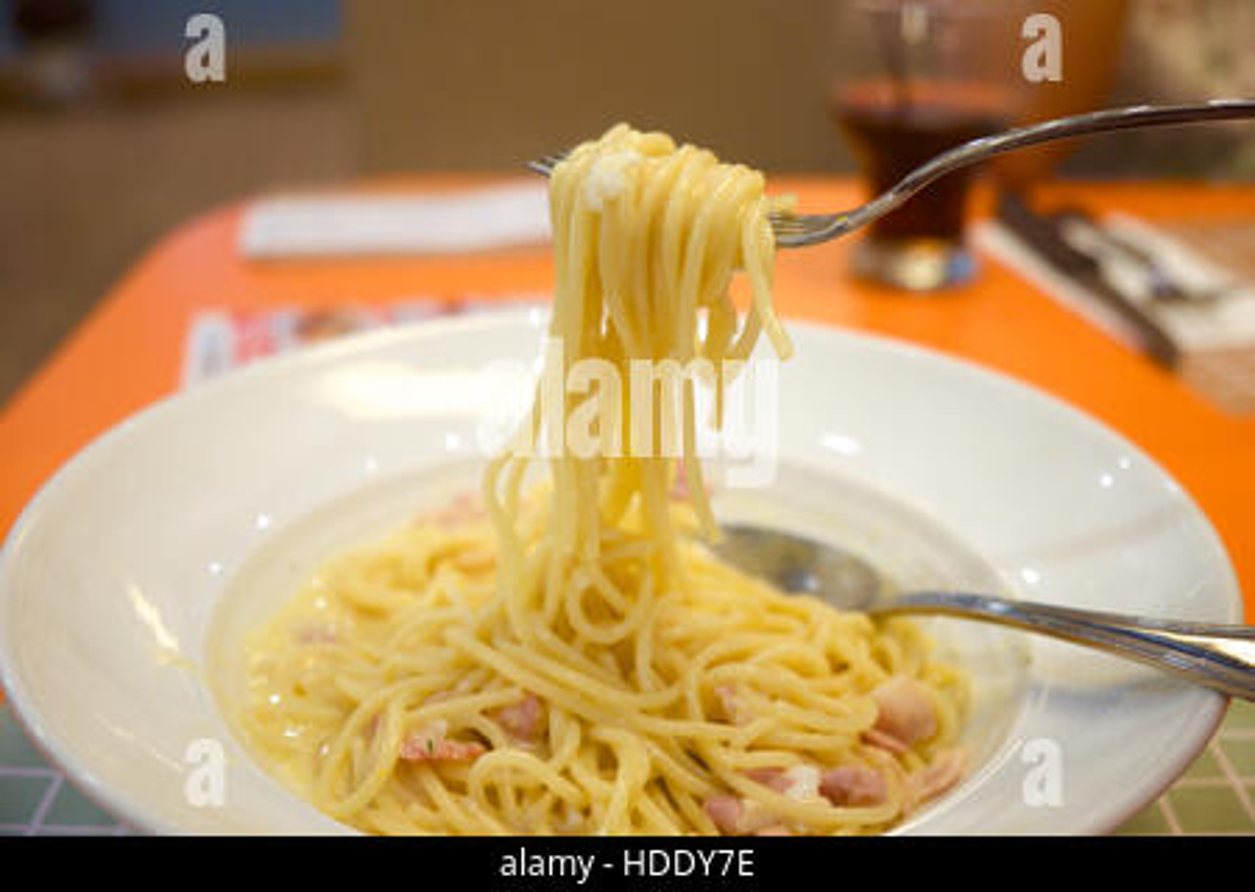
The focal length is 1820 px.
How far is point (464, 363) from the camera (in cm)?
57.8
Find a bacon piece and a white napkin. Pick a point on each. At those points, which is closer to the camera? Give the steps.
Bacon piece: pixel (439, 745), depth ≈ 46.0 cm
White napkin: pixel (397, 224), depth ≈ 78.5 cm
Compare the depths: 46.0 < 78.5
Answer: bacon piece
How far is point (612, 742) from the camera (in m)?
0.465
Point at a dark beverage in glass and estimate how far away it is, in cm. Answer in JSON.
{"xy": [899, 154], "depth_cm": 69.5}
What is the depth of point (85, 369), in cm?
63.6
